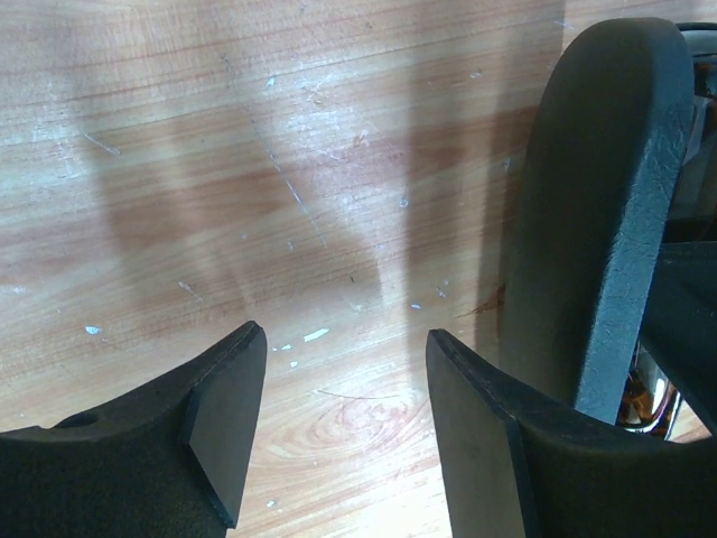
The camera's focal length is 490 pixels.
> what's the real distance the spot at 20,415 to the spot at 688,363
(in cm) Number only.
20.2
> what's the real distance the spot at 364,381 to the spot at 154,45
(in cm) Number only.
13.0
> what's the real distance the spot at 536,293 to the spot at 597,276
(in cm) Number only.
2.1
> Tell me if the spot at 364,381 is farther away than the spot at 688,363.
Yes
